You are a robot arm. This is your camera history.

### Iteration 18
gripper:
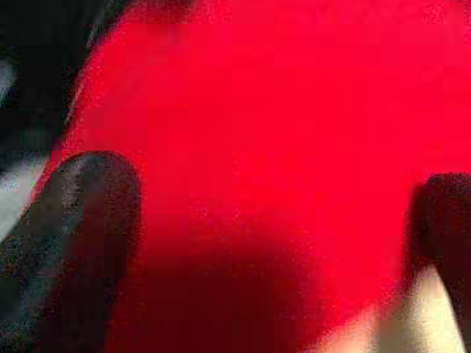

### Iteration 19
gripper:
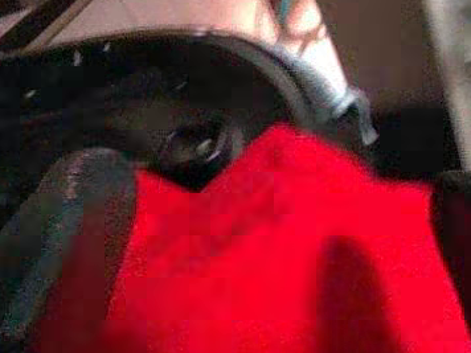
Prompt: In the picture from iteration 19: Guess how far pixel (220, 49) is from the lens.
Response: 0.233 m

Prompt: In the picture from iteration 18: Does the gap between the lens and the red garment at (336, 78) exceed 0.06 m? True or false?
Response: true

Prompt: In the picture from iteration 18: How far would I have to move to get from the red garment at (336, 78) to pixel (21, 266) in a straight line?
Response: 0.077 m

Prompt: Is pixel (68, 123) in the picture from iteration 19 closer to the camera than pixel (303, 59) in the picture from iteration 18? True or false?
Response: false

